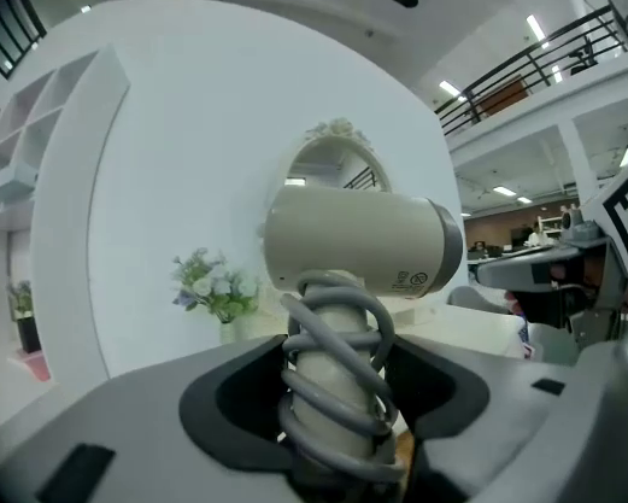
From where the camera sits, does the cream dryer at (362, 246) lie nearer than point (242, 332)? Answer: yes
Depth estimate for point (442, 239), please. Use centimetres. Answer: The camera sees point (442, 239) at a depth of 9.9 cm.
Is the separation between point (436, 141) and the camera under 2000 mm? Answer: yes
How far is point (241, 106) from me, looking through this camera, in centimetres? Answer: The camera is separated from point (241, 106) by 57.2 cm.
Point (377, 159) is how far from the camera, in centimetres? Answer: Along the camera's viewing axis, point (377, 159) is 70.3 cm out.
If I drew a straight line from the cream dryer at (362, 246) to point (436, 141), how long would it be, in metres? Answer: The actual distance between the cream dryer at (362, 246) and point (436, 141) is close to 1.368 m.
